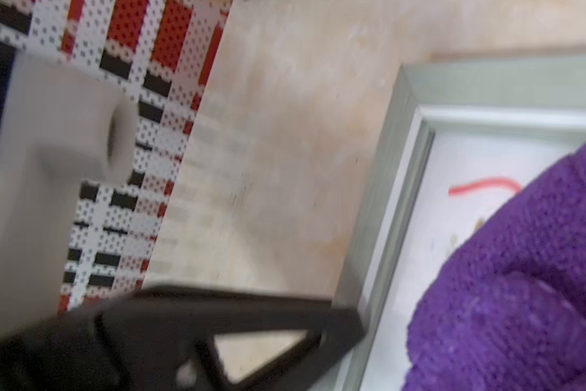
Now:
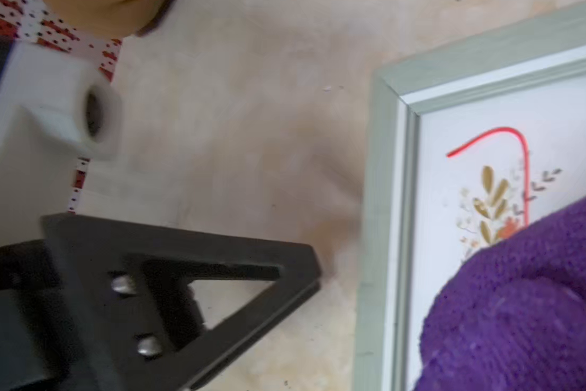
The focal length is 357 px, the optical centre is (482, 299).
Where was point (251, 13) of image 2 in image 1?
out of view
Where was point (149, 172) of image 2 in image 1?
[232, 139]
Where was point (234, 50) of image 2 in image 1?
[309, 25]
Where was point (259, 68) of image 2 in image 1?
[325, 49]
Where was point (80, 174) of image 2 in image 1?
[189, 127]
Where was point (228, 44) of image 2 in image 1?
[306, 18]
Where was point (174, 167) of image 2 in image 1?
[249, 139]
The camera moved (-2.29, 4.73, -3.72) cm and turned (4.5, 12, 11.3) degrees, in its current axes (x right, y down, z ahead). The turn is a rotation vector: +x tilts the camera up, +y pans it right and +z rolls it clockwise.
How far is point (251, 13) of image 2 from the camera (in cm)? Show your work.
Match in image 1: out of view, so can't triangulate
Depth ~ 28.8 cm
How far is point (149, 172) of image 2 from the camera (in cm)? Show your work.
Match in image 1: (232, 139)
Lens distortion: small, but non-square pixels can throw off triangulation
Depth ~ 33.3 cm
